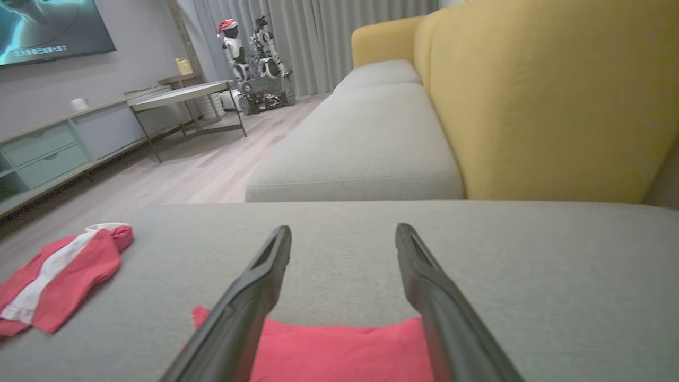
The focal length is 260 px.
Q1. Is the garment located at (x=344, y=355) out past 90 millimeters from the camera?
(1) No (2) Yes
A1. 2

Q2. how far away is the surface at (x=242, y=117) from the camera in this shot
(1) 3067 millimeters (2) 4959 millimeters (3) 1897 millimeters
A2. 1

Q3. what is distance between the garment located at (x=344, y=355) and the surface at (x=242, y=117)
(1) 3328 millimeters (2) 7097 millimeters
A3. 1

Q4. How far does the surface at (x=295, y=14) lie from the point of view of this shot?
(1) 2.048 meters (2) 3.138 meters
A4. 2

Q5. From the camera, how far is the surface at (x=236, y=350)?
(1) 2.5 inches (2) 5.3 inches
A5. 1

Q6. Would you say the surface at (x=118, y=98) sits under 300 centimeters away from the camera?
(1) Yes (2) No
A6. 1

